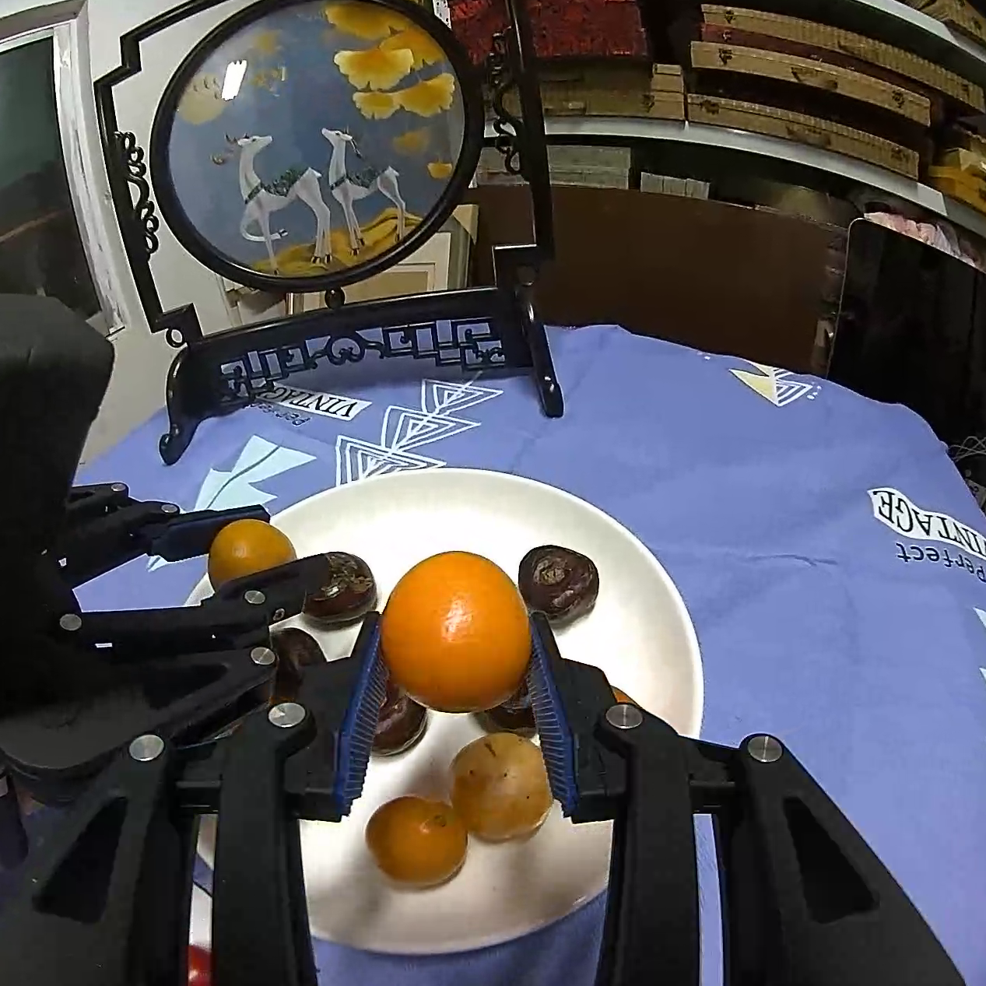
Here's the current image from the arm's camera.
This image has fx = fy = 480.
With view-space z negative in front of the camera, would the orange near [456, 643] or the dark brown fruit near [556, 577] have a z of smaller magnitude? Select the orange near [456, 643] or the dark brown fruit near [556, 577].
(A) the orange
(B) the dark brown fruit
A
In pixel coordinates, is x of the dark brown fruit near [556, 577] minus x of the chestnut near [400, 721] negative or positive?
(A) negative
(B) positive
B
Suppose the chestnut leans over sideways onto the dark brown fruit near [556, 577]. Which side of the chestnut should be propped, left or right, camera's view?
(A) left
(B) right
B
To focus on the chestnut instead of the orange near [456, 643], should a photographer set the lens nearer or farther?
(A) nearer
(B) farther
B
